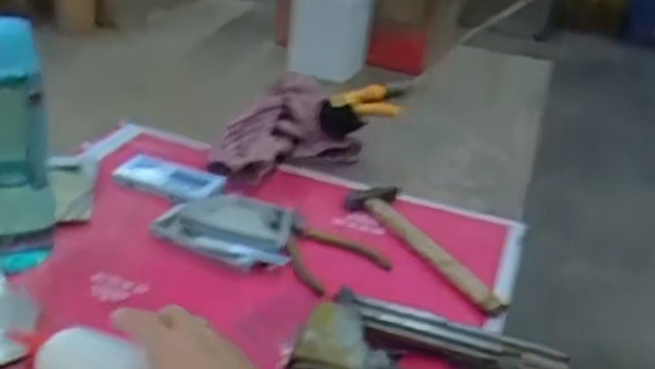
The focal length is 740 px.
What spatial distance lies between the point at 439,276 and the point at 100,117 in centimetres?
111.4

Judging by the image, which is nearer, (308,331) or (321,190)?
(308,331)

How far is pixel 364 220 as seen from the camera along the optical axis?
0.859 m

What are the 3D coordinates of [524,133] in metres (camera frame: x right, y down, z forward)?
(0.290, -0.075, 1.101)

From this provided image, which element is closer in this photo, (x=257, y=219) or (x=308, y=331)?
(x=308, y=331)

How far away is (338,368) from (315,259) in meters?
0.248

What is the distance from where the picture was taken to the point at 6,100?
0.637 m

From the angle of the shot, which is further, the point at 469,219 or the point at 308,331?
the point at 469,219

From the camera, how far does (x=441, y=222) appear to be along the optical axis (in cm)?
95.0

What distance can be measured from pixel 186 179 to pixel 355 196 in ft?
0.676

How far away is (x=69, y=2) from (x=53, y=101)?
1.114 feet

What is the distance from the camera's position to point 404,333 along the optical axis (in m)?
0.647

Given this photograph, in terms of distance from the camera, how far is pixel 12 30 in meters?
0.640

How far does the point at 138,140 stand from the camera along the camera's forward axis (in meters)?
1.032

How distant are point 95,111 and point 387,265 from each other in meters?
1.063

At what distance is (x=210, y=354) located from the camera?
1.602 ft

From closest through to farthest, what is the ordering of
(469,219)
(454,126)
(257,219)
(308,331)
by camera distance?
1. (308,331)
2. (257,219)
3. (469,219)
4. (454,126)

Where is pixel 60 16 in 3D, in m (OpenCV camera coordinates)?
(-0.510, -0.320, 1.404)

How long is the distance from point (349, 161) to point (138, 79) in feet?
2.290

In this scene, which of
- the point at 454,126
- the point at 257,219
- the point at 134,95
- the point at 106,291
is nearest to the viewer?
the point at 106,291

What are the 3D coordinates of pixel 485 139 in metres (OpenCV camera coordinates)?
(0.229, -0.065, 1.081)

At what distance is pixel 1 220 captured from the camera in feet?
2.343

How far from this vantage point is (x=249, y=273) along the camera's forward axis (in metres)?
0.744
